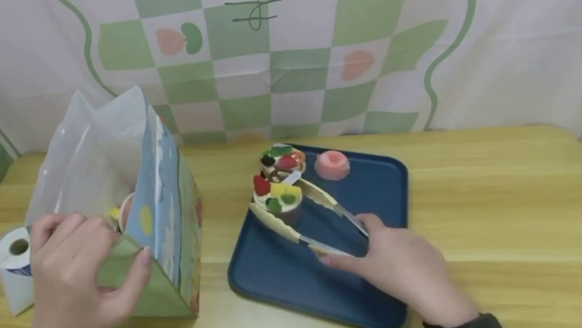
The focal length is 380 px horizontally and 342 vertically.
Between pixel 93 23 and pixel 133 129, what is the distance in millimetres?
185

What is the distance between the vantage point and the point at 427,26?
564 mm

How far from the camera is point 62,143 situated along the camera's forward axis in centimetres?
36.3

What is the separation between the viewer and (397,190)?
633mm

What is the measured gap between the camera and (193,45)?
508 millimetres

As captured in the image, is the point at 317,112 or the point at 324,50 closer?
the point at 324,50

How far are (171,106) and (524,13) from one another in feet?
1.655

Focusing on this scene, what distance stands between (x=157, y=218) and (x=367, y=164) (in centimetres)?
41.9

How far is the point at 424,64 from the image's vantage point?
62.2cm

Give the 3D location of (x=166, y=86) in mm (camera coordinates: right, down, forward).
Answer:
(-193, -137, 565)

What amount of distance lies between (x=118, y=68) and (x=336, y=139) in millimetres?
403

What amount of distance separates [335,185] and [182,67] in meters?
0.326

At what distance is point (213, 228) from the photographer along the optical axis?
0.567 metres

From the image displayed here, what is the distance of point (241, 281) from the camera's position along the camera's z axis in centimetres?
52.1

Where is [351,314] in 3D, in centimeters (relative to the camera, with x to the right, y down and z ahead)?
(7.0, 20.5, 50.3)

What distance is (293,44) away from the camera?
1.763ft

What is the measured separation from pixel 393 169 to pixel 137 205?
1.527 feet

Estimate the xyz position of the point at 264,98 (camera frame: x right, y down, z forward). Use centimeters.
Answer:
(-4.3, -12.0, 61.9)

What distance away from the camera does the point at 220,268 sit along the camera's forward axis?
1.713 ft

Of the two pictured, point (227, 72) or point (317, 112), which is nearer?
point (227, 72)
